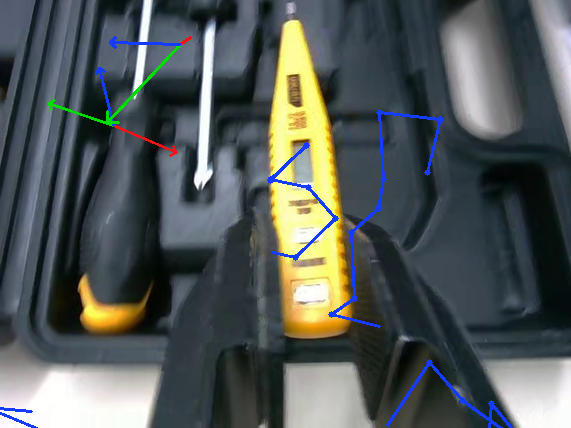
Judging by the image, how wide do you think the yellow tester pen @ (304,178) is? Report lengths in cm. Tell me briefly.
Looks like 1.9 cm.

